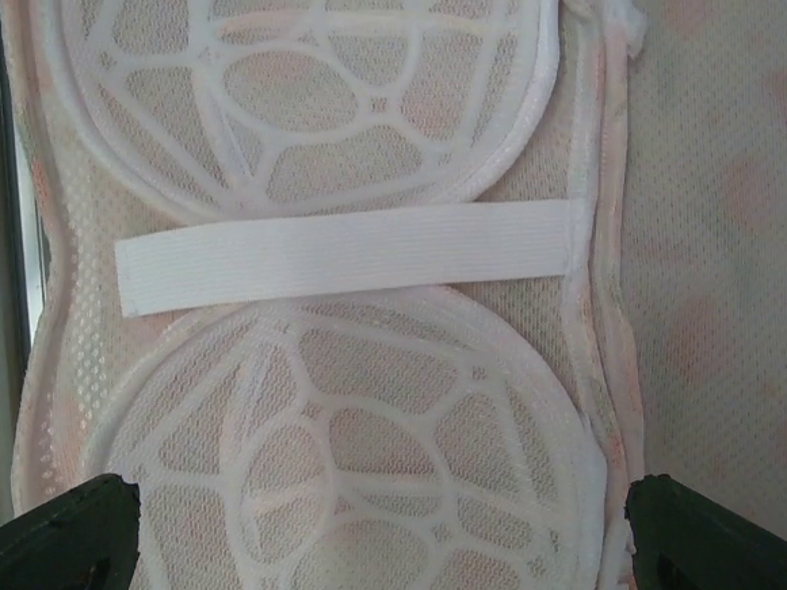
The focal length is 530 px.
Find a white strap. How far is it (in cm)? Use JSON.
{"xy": [466, 242], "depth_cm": 17.6}
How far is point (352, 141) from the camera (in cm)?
17.8
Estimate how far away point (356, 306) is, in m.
0.178
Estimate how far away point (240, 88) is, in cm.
17.8
